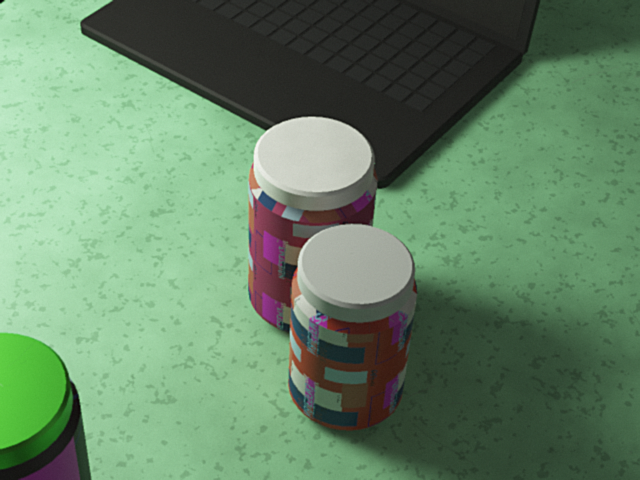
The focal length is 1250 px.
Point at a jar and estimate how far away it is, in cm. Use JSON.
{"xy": [351, 326], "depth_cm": 68.9}
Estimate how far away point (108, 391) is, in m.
0.77
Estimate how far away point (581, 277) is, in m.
0.86
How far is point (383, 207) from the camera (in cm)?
90.0
